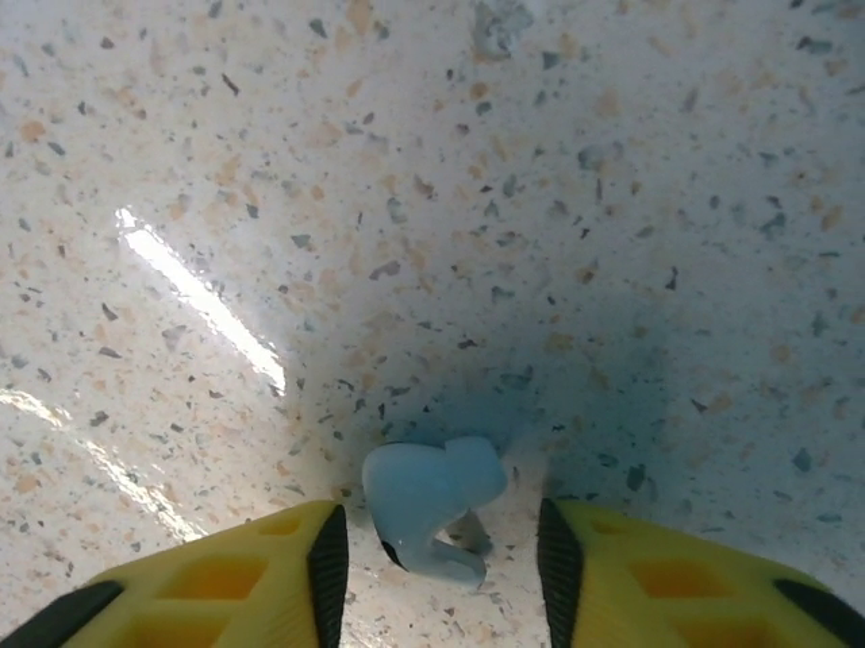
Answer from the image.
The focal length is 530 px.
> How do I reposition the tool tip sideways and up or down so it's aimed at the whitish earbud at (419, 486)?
left 0.1 inches, then up 0.5 inches
